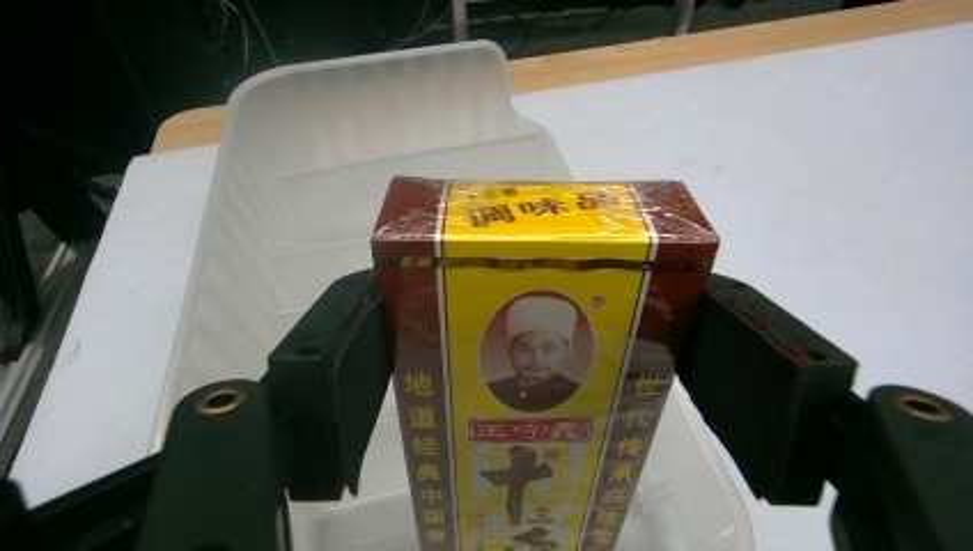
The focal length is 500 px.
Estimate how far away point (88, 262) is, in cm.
112.2
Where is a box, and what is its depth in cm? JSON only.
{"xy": [545, 274], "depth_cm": 8.3}
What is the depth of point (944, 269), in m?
0.255
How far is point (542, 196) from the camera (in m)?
0.092
